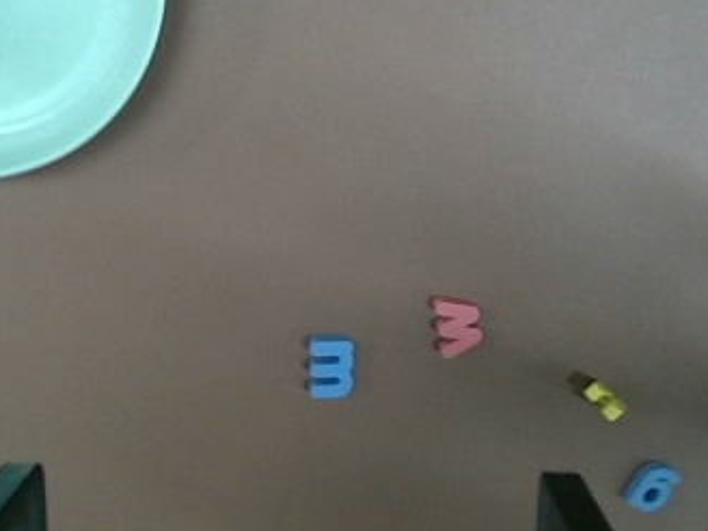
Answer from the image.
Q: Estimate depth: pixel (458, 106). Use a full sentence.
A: The distance between the lens and pixel (458, 106) is 43.6 cm.
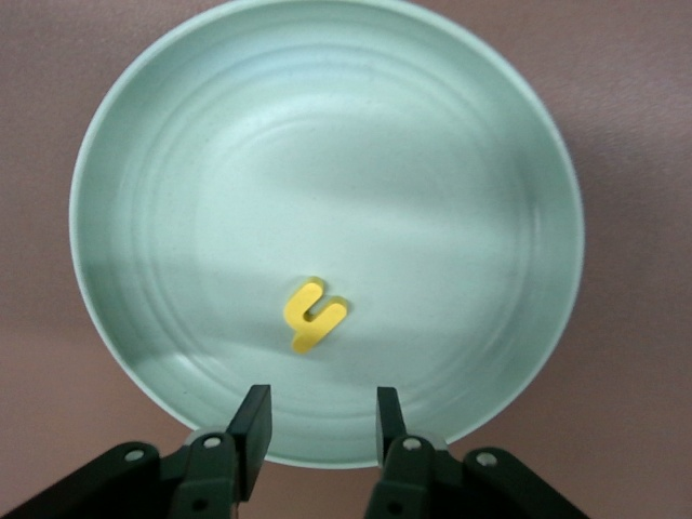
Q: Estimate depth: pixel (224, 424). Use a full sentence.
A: The distance between the lens and pixel (224, 424) is 20.2 cm.
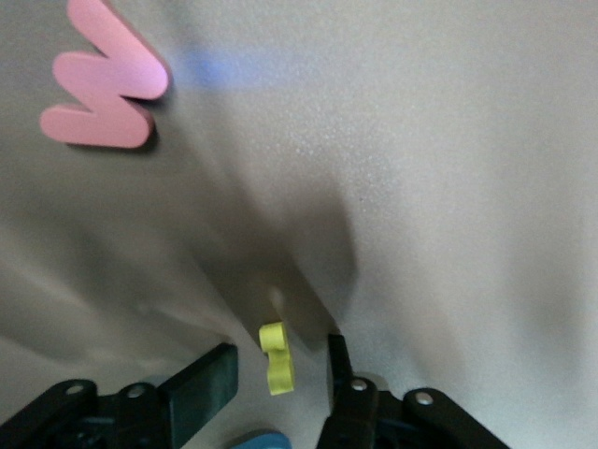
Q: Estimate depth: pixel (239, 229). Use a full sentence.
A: The distance between the lens and pixel (239, 229) is 12.1 cm.
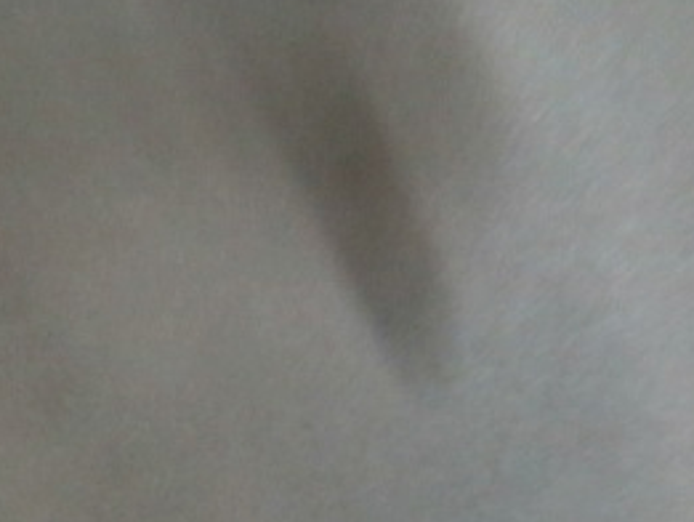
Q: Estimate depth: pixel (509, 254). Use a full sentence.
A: The distance between the lens and pixel (509, 254) is 19.3 cm.
